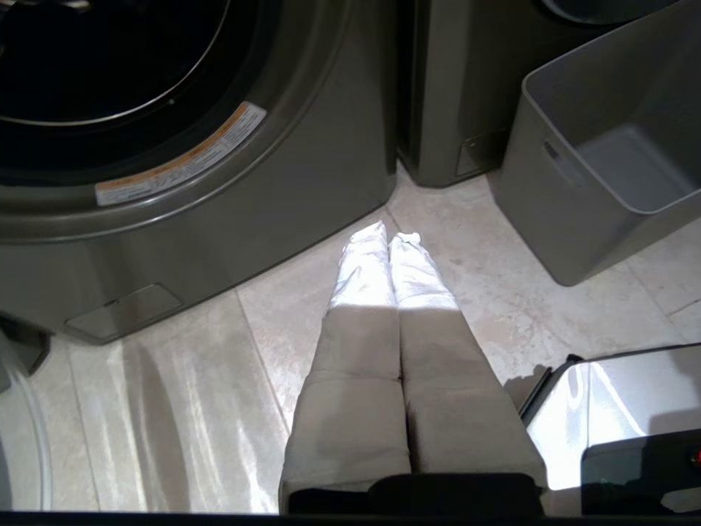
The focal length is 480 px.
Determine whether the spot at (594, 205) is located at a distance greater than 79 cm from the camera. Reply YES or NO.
NO

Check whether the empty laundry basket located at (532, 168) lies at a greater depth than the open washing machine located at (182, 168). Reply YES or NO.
YES

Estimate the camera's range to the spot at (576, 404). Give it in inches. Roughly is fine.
Approximately 21 in.

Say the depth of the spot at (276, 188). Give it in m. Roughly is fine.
Depth: 0.70 m.

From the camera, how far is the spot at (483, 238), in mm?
Around 899 mm.

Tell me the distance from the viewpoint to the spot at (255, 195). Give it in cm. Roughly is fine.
Depth: 69 cm.

